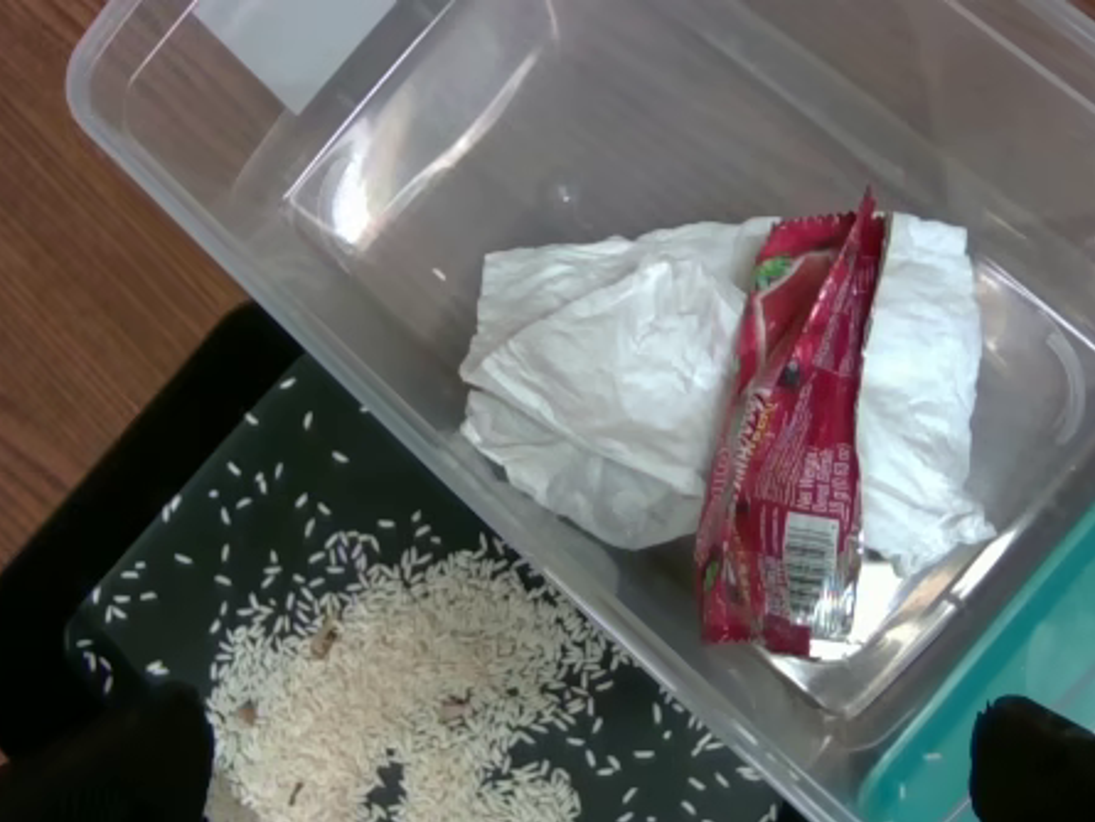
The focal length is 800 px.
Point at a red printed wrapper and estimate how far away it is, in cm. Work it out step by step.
Position in the image: (781, 508)
Opposite edges: (769, 647), (804, 220)
Apparent span = sqrt((804 - 769)^2 + (647 - 220)^2) = 428 px
Actual span: about 12.9 cm
Distance = focal length * actual span / apparent span = 800 * 12.9 / 428 = 24.1 cm
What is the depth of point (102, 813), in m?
0.075
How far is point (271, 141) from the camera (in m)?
0.304
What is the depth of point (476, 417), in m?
0.232
